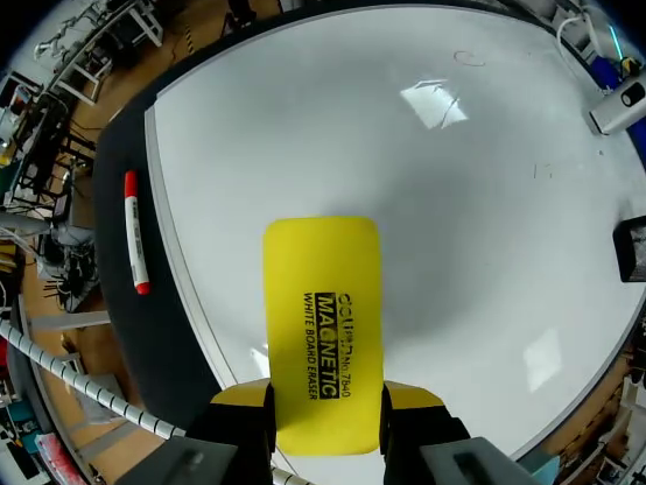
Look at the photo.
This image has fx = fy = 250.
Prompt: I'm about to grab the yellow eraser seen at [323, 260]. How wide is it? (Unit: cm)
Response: Approximately 4.3 centimeters.

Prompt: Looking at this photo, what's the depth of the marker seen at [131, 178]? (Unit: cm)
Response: Approximately 19.2 centimeters.

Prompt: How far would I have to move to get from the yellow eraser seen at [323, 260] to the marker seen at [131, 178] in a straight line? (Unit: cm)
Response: Approximately 26.1 centimeters.

